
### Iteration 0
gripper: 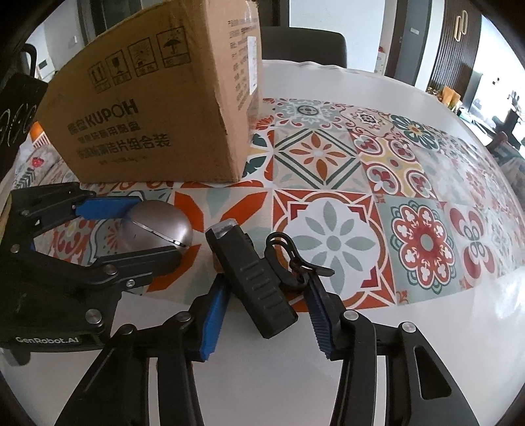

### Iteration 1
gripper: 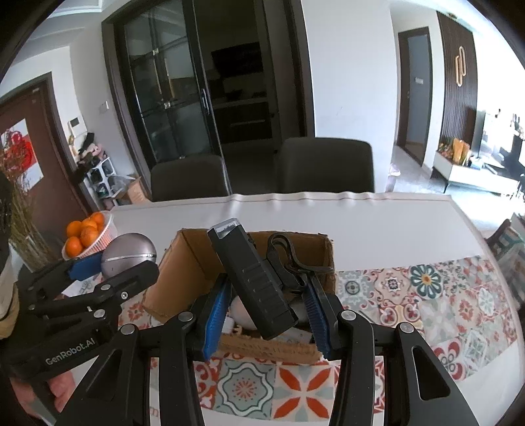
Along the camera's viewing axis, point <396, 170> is 160 cm out.
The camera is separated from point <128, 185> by 154 cm.
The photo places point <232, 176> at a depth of 240 cm.
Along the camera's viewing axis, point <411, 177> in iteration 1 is 204 cm out.
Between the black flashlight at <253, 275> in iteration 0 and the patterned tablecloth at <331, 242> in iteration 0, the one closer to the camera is the black flashlight.
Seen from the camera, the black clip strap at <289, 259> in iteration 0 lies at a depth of 14 cm.
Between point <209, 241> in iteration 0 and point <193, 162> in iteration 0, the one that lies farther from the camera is point <193, 162> in iteration 0.
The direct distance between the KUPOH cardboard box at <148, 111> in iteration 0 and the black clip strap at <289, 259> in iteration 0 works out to 14 cm.
